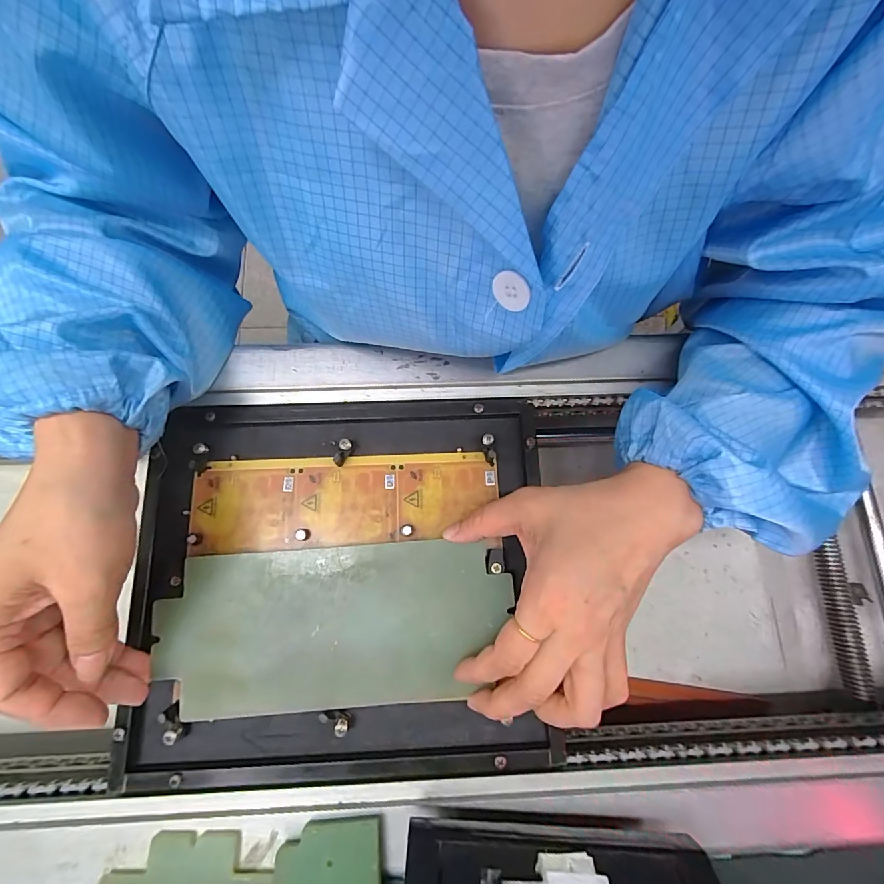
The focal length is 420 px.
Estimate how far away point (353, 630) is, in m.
0.261
